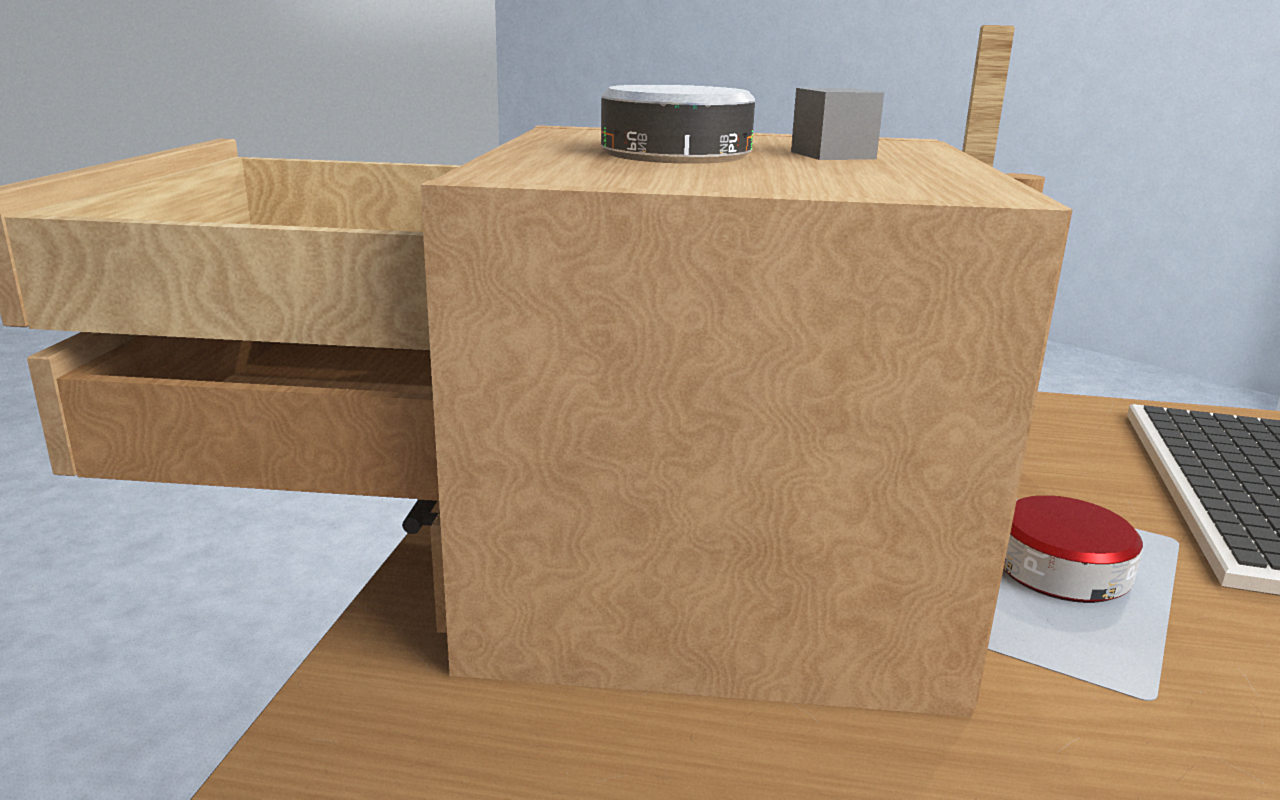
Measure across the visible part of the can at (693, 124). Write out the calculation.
Actual size: about 8.1 cm
Edge pixels: (601, 124), (753, 124)
Apparent size = 753 - 601 = 152 px
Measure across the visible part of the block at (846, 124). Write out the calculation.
Actual size: about 4.8 cm
Edge pixels: (793, 120), (879, 127)
Apparent size = sqrt((879 - 793)^2 + (127 - 120)^2) = 86 px
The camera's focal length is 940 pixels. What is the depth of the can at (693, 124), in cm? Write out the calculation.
Distance = focal length * actual size / apparent size = 940 * 8.1 / 152 = 50.1 cm
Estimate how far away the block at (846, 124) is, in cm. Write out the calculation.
Distance = focal length * actual size / apparent size = 940 * 4.8 / 86 = 52.5 cm
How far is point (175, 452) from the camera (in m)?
0.492
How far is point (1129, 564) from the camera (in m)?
0.577
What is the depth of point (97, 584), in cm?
193.5
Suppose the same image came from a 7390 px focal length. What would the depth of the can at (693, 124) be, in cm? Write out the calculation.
Distance = focal length * actual size / apparent size = 7390 * 8.1 / 152 = 393.8 cm
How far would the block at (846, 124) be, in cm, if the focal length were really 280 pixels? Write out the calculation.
Distance = focal length * actual size / apparent size = 280 * 4.8 / 86 = 15.6 cm
